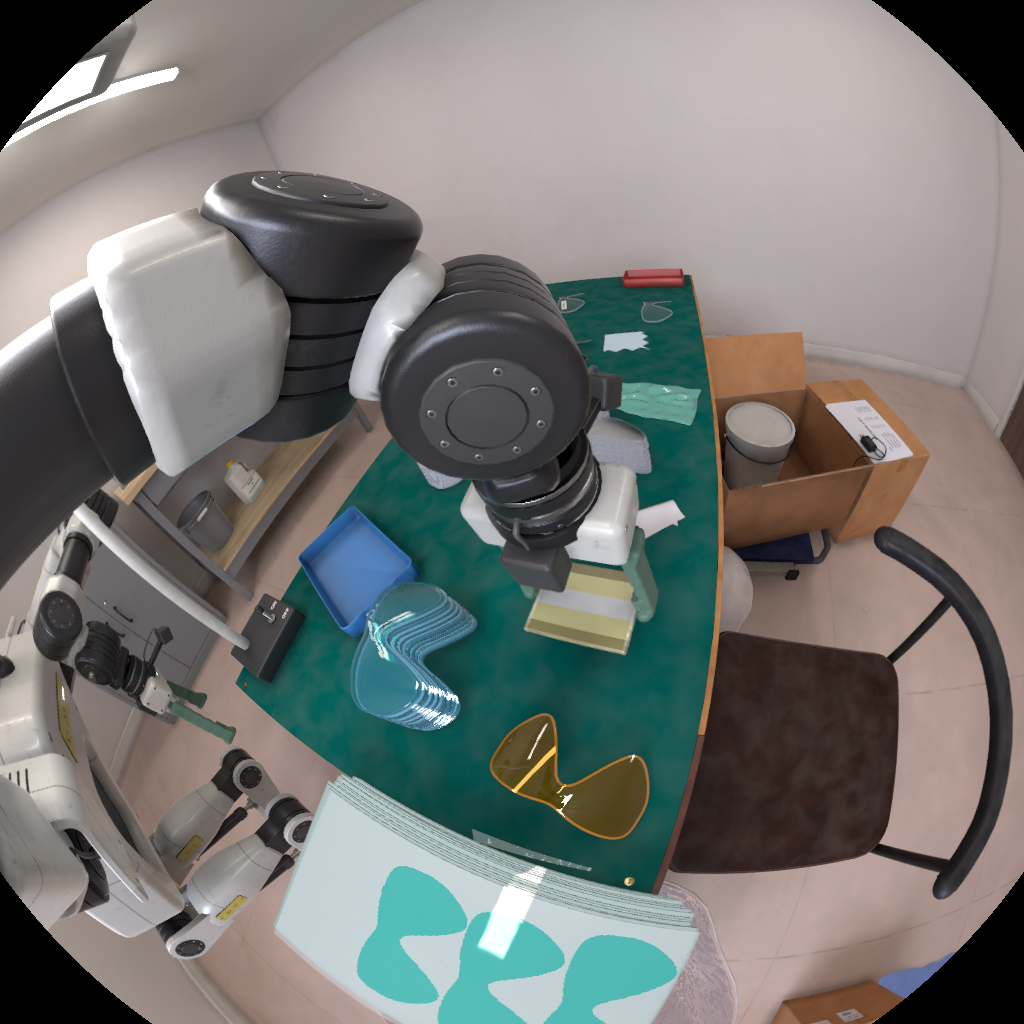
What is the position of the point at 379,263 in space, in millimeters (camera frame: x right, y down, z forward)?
(-37, -70, 86)

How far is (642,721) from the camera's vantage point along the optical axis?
0.296 meters

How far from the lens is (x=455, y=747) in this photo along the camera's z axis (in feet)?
1.066

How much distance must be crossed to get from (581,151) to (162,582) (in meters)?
2.407

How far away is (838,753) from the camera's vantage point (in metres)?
0.364

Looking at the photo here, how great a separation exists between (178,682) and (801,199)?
13.674 feet

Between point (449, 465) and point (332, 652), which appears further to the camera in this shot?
point (332, 652)

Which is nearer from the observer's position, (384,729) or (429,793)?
(429,793)

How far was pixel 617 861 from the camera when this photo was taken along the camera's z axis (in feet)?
0.701

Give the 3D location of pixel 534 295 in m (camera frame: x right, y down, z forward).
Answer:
(0.008, -0.073, 0.112)

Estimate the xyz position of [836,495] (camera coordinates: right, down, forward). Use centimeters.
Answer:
(95.1, -4.8, 81.8)

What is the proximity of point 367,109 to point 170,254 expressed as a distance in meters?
2.901

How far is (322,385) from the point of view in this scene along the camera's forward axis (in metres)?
0.110

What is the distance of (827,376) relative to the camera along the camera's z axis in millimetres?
1575

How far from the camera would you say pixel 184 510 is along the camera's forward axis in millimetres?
1586

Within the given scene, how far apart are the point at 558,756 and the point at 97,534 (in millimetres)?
557

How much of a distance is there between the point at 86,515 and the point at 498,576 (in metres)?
0.519

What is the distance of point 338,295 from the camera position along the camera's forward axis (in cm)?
8.5

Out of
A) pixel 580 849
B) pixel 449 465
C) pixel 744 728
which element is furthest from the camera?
pixel 744 728

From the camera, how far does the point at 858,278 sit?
1.197 m

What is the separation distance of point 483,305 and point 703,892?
1.209 m

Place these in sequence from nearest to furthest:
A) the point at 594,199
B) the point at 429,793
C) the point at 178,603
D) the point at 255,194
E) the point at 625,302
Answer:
the point at 255,194
the point at 429,793
the point at 178,603
the point at 625,302
the point at 594,199

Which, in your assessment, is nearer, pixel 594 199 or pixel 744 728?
pixel 744 728
